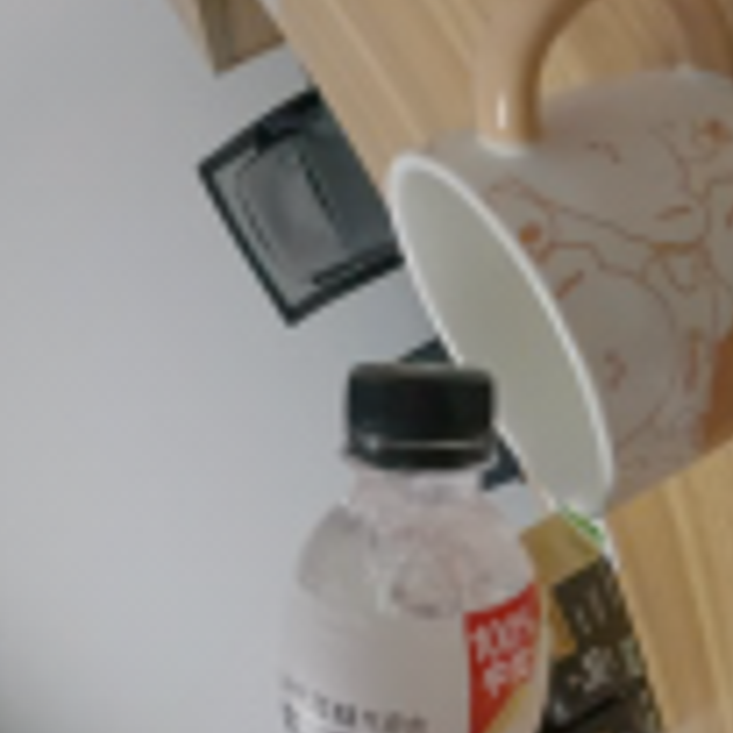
1. Quick one: depth of the pink patterned mug seen at x=629, y=245? (in meters)
0.10
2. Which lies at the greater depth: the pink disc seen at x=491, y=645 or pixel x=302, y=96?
Not in this picture
